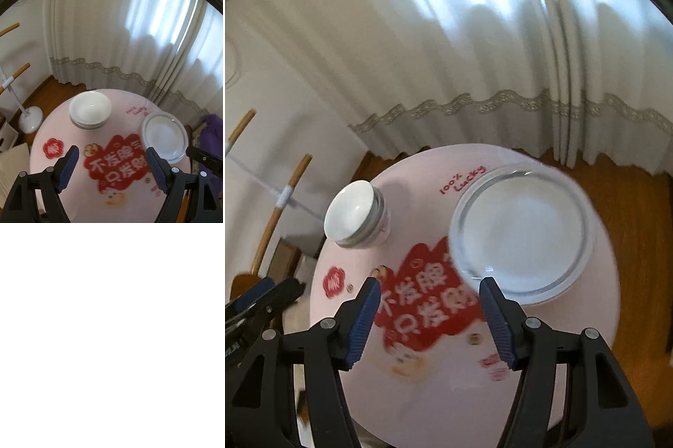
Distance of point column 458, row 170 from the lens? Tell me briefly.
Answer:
Somewhere near 40.8 cm.
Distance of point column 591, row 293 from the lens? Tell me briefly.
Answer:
Somewhere near 23.3 cm.
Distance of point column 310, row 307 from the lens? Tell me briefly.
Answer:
Somewhere near 40.3 cm.
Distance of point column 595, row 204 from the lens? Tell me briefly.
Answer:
Somewhere near 88.8 cm.
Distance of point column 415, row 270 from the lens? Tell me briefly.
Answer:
Somewhere near 35.0 cm.
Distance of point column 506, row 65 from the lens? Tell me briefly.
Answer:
Somewhere near 70.4 cm.
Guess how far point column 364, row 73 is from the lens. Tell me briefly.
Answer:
90.4 cm, roughly.
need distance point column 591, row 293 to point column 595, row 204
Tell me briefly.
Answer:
Best guess: 87.7 cm.
